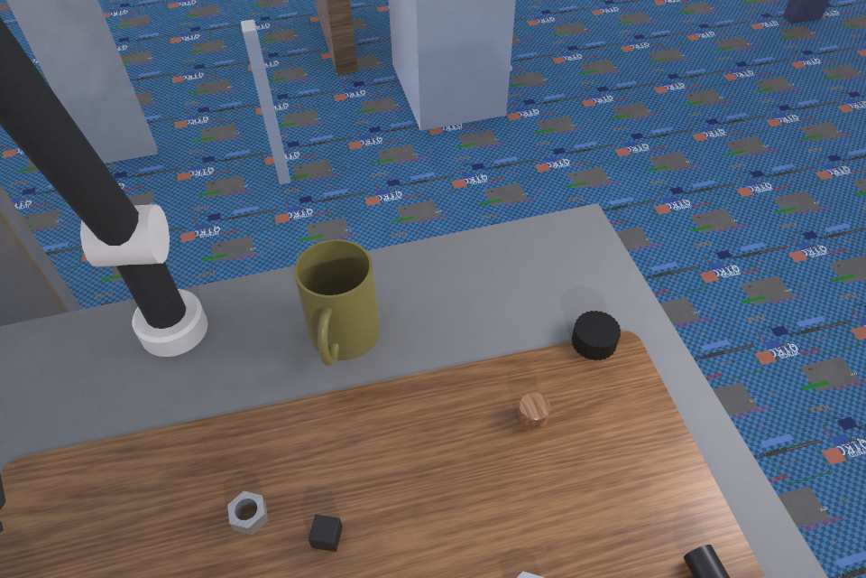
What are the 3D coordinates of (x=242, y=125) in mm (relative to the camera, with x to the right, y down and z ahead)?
(-693, -595, 2519)

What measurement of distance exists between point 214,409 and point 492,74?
6.267 feet

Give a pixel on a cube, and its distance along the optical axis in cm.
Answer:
(325, 533), 61.9 cm

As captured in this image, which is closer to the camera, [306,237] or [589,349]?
[589,349]

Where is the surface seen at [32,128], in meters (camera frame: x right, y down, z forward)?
(-0.288, -0.115, 0.499)

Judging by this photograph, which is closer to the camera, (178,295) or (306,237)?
(178,295)

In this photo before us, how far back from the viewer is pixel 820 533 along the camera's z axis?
5.084 feet

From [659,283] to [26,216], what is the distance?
1.992m

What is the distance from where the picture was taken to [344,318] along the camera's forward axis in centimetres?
71.0

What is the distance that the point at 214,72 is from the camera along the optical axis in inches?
107.68

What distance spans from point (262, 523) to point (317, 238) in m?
1.564

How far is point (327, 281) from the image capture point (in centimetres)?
77.4

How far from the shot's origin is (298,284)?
695mm

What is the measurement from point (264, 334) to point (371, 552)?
0.282 metres

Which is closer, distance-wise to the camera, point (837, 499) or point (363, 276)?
point (363, 276)

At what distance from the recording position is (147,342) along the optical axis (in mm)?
753

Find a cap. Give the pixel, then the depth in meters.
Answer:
(595,335), 0.751 meters

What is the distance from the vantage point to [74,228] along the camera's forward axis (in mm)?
2192

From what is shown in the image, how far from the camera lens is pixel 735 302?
196.8 cm
